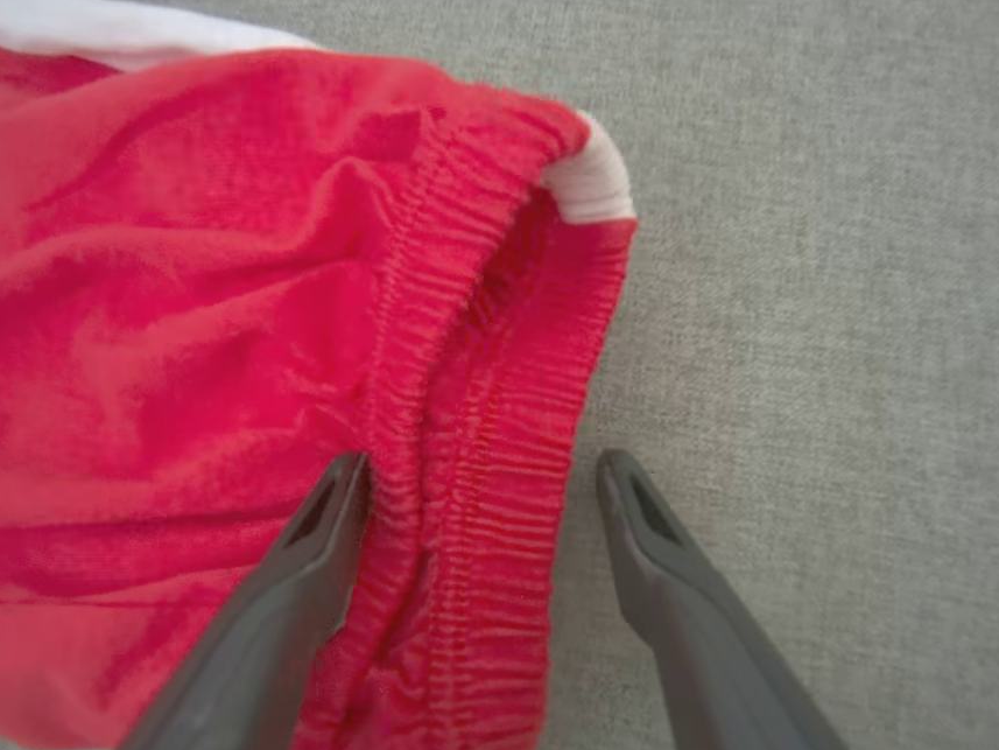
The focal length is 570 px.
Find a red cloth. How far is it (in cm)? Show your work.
Position in the image: (183, 275)
Opposite edges: (87, 745), (216, 57)
Size in pixels = √((216 - 87)² + (745 - 57)²) = 700 px
Real size ≈ 13.1 cm
Depth = focal length · real size / size in pixels = 570 · 13.1 / 700 = 10.7 cm
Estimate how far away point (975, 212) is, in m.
0.105
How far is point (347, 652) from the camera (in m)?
0.097
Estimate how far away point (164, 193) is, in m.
0.113
